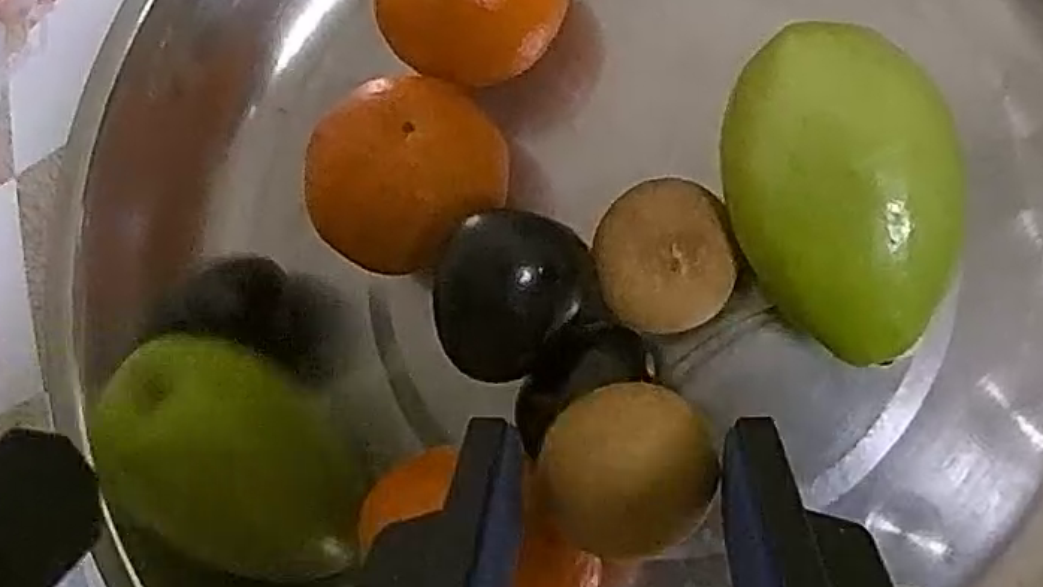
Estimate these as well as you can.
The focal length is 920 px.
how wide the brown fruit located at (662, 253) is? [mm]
22
